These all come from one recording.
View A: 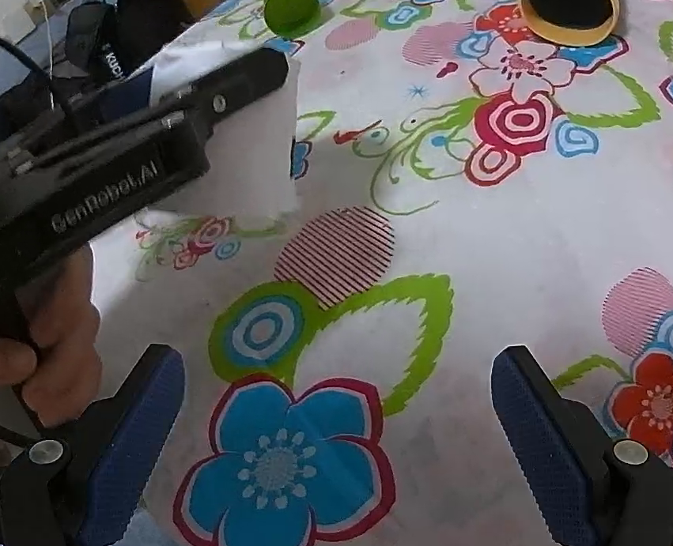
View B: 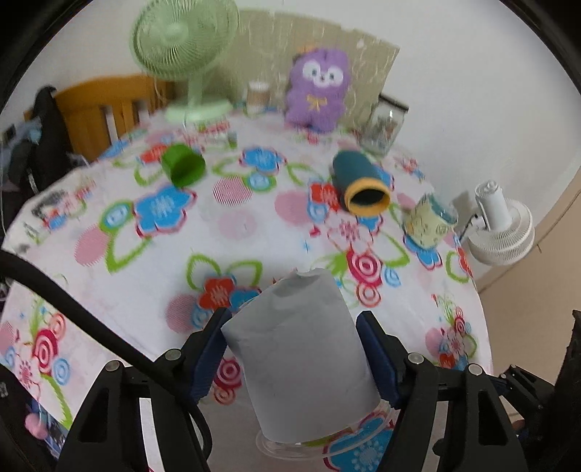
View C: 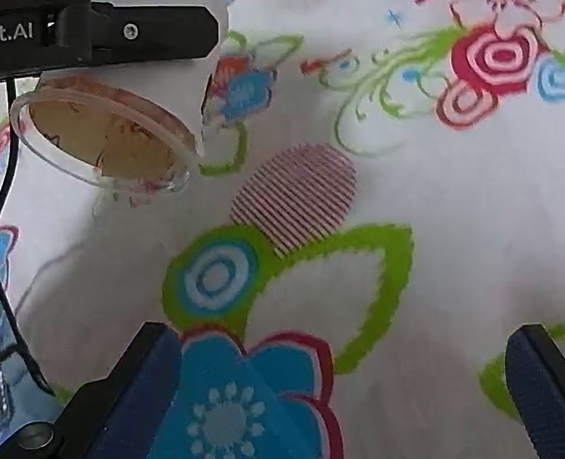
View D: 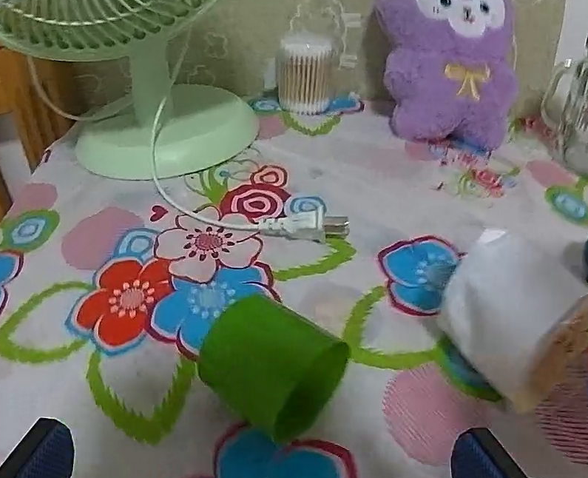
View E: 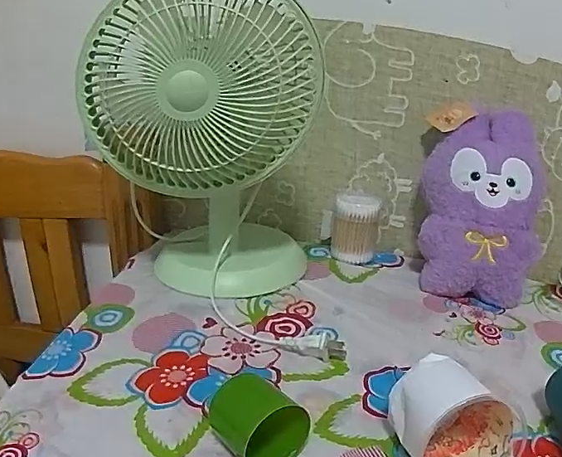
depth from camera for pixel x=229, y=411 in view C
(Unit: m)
0.187
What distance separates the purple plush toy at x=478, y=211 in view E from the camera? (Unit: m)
0.514
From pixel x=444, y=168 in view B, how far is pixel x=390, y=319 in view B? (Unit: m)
0.655
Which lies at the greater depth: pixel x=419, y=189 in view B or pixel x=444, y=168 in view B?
pixel x=444, y=168 in view B
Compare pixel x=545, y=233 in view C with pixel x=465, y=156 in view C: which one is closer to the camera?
pixel x=545, y=233 in view C
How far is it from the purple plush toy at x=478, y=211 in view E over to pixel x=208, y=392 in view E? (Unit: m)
0.332
